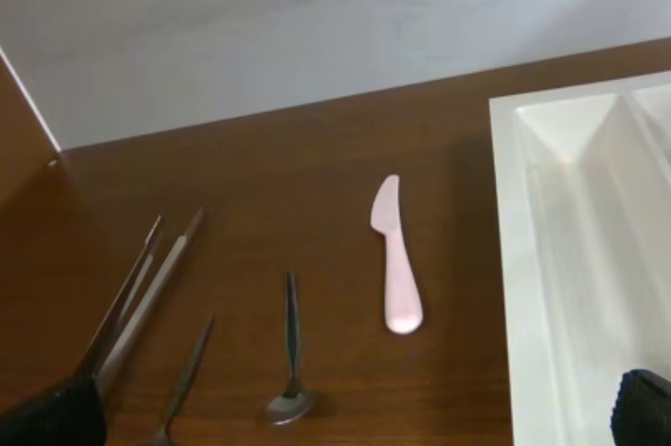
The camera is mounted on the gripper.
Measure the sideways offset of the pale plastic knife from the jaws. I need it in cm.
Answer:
2.4 right
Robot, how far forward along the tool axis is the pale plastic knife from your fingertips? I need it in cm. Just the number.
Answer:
18.6
